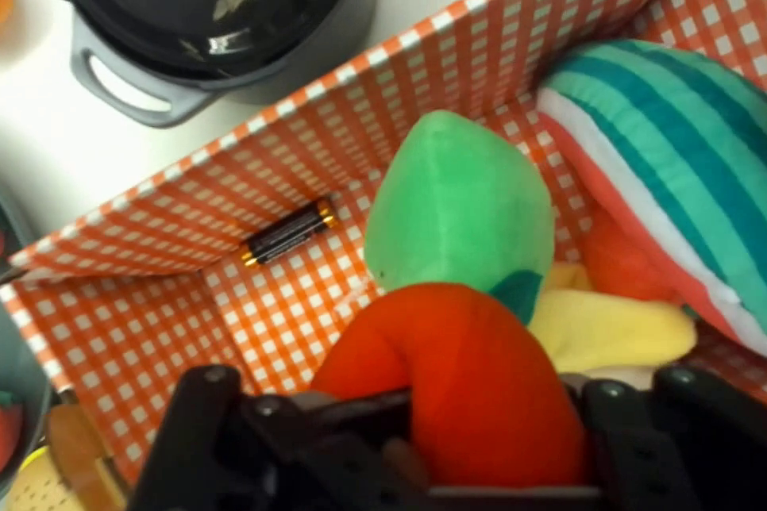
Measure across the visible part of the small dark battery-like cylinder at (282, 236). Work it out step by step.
True span ≈ 5.2 cm
Edges: (241, 259), (334, 208)
Span in pixels = √((334 - 241)² + (259 - 208)²) = 106 px
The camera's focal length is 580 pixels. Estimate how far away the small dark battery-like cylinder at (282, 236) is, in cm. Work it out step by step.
Depth = focal length · true span / span in pixels = 580 · 5.2 / 106 = 28.5 cm
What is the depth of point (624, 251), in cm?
22.0
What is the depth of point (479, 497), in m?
0.095
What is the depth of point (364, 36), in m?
0.266
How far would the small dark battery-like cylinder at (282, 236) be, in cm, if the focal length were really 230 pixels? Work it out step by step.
Depth = focal length · true span / span in pixels = 230 · 5.2 / 106 = 11.3 cm
